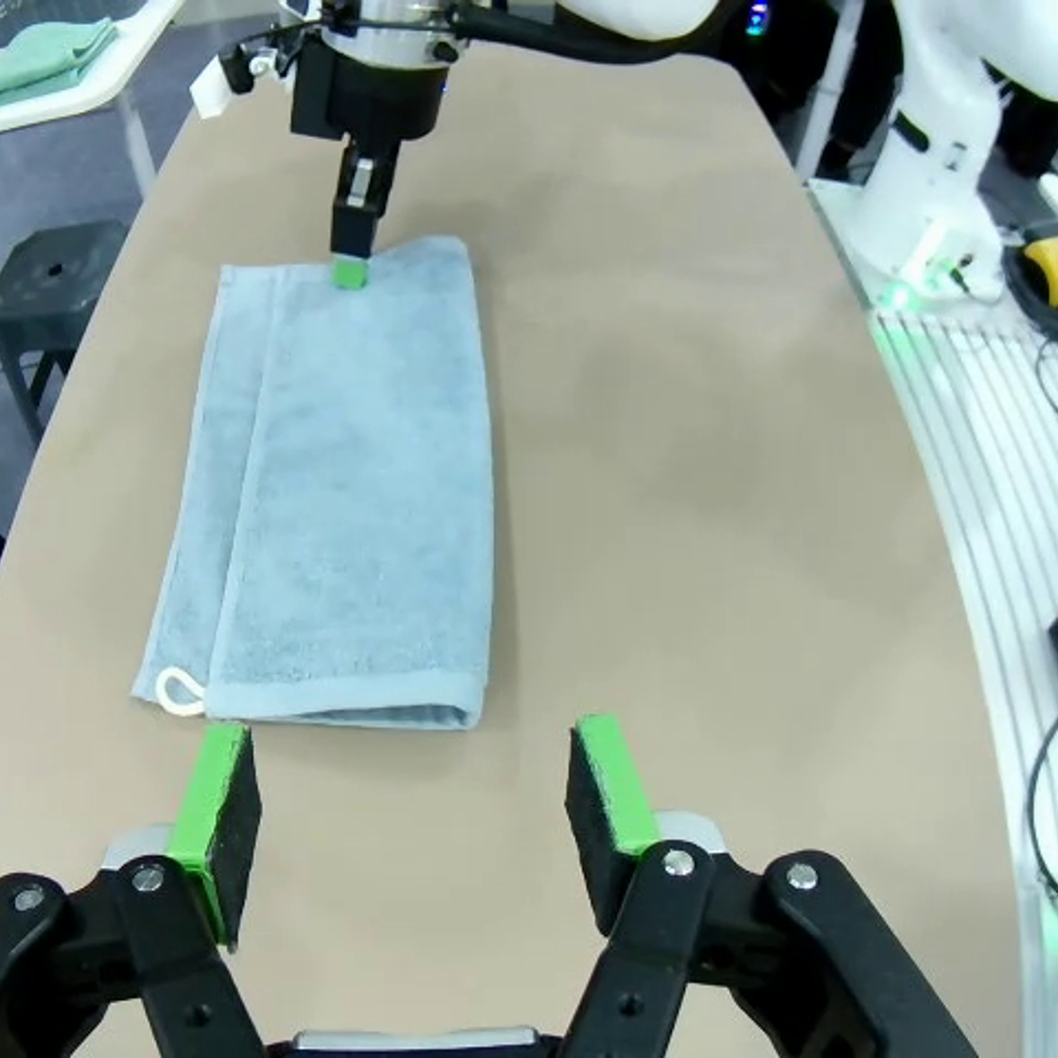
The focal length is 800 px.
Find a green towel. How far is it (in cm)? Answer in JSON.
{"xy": [49, 56], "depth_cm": 79.2}
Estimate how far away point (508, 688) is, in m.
0.40
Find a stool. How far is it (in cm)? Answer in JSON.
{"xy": [40, 307], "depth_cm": 127.3}
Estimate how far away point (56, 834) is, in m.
0.37
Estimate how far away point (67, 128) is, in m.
2.42
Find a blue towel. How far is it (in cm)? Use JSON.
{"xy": [329, 578], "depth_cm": 43.8}
